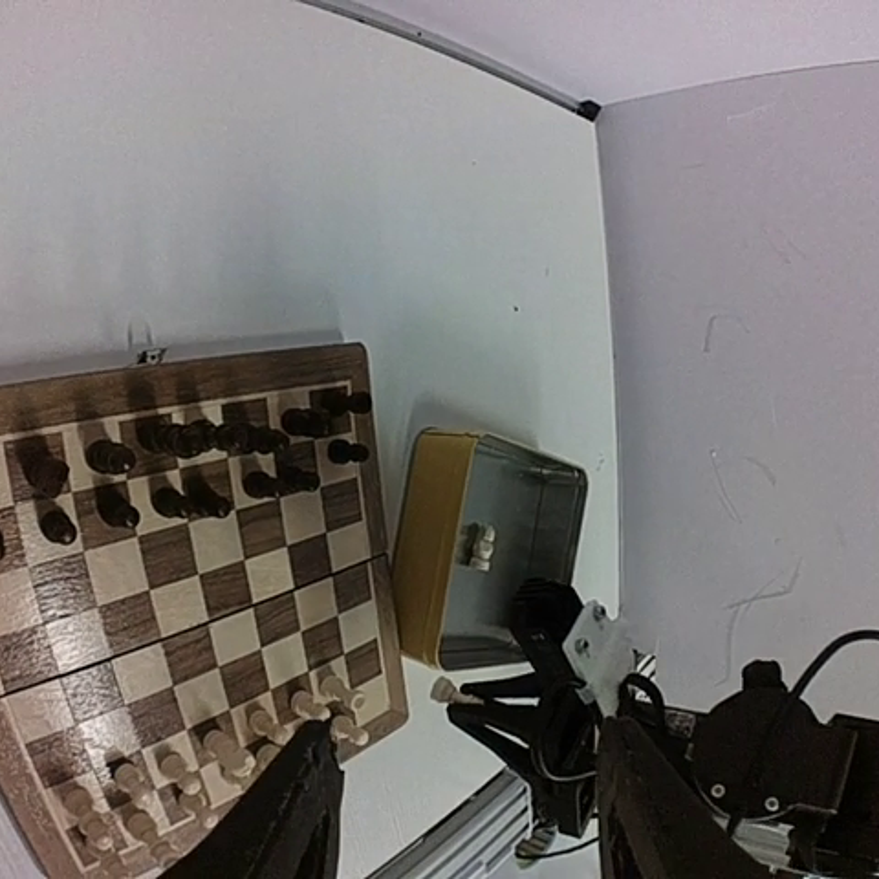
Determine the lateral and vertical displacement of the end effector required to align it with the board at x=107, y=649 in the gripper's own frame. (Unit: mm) left 188 millimeters and down 129 millimeters
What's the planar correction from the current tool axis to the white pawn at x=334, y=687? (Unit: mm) left 94 millimeters and down 235 millimeters
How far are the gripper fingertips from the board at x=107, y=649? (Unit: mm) about 264 millimeters
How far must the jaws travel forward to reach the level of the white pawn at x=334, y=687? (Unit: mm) about 215 millimeters
